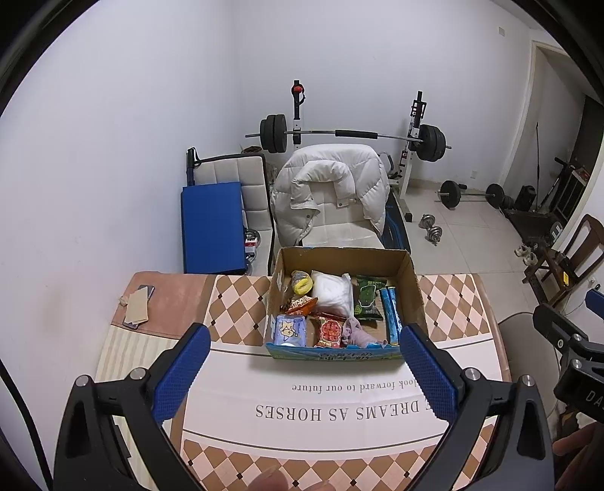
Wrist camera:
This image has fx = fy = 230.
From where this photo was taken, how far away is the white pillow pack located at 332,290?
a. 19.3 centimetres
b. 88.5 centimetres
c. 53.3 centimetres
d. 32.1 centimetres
c
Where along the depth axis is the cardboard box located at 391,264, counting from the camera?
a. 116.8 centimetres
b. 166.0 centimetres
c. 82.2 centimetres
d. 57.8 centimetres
d
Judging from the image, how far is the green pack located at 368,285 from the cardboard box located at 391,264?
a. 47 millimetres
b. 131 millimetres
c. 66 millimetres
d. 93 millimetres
d
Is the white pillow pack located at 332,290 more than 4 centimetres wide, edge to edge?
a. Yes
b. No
a
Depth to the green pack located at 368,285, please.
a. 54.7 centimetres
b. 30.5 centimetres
a
